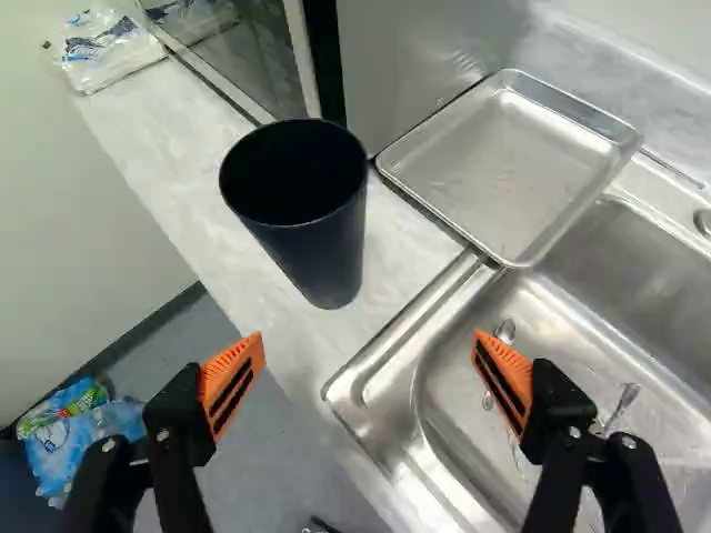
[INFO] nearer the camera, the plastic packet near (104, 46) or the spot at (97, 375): The plastic packet near (104, 46).
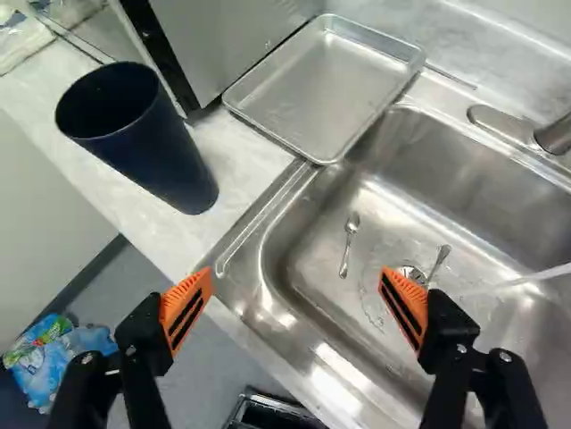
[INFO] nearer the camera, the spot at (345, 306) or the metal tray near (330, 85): The metal tray near (330, 85).
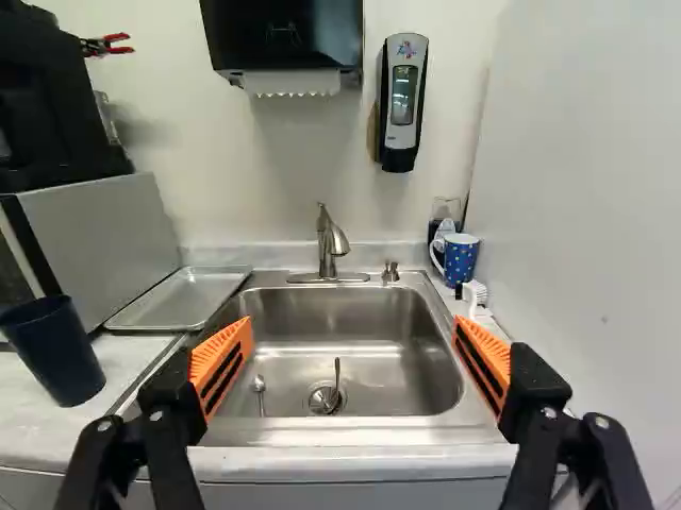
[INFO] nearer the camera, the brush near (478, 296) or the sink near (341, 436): The sink.
